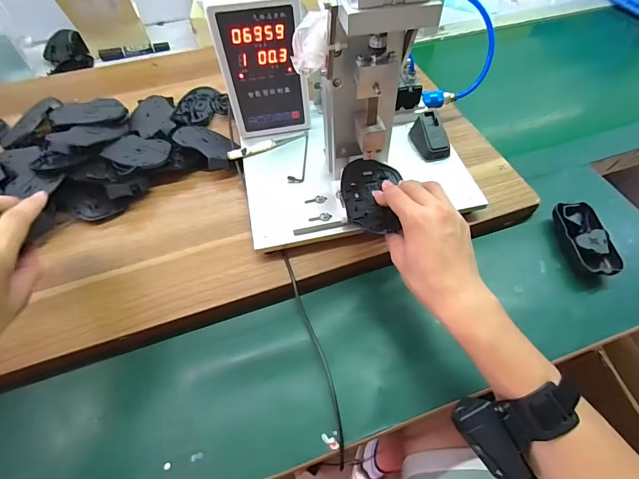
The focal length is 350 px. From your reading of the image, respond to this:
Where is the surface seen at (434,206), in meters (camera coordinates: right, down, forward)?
(0.109, -0.031, 0.328)

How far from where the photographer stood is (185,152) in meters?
0.541

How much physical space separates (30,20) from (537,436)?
3.979 ft

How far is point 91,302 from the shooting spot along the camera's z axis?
1.375 feet

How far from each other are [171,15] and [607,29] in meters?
1.101

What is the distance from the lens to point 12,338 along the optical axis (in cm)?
39.6

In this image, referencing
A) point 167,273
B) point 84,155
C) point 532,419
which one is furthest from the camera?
point 84,155

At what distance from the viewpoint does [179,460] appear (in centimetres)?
35.1

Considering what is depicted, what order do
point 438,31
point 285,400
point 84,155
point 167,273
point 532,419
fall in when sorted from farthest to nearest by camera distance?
1. point 438,31
2. point 84,155
3. point 167,273
4. point 285,400
5. point 532,419

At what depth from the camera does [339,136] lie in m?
0.402

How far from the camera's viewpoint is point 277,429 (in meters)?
0.362

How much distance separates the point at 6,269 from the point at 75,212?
0.219 metres

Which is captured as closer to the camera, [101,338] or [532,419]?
[532,419]

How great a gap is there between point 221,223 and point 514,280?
0.390 meters

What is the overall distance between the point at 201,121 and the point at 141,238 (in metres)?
0.231

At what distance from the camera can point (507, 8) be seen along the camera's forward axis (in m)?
0.861

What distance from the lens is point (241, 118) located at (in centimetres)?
51.4

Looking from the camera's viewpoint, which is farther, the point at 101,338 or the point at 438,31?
the point at 438,31

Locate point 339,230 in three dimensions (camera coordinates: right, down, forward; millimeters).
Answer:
(27, -11, 439)

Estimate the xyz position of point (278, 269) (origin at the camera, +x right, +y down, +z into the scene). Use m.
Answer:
(-0.048, 0.037, 0.433)

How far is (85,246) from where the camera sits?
0.464 m

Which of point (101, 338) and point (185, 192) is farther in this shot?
point (185, 192)

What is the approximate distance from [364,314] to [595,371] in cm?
63.3
